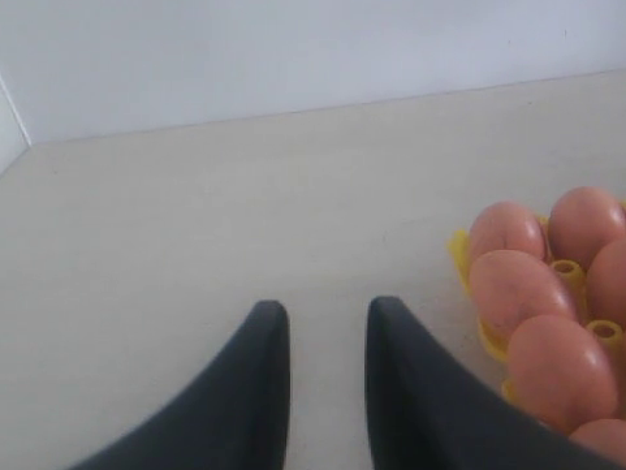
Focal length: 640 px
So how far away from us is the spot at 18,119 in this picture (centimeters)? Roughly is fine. 74 cm.
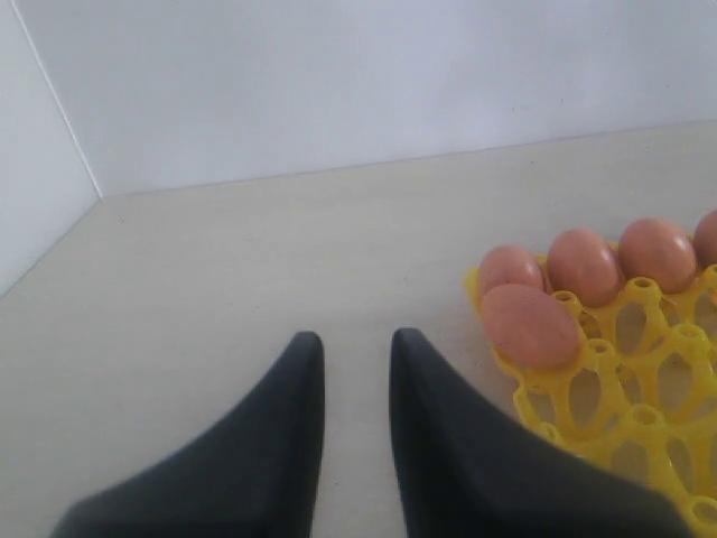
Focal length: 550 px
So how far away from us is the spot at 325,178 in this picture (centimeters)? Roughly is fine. 69 cm.
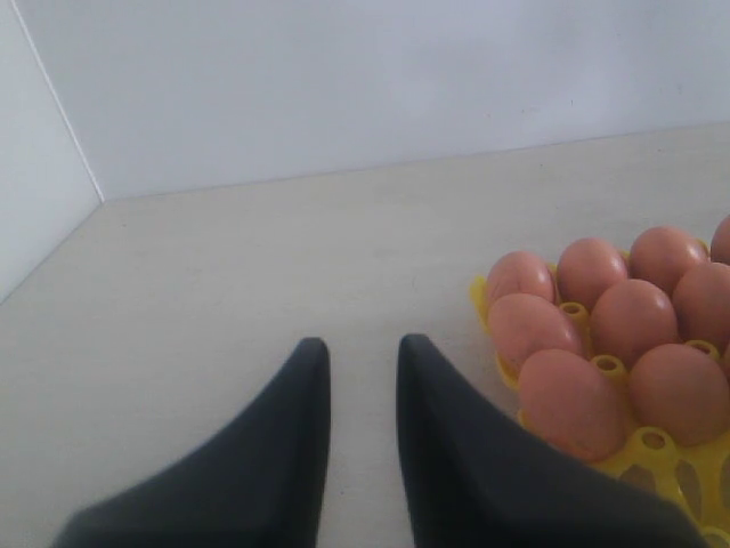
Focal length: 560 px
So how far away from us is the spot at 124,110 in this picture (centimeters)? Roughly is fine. 68 cm.
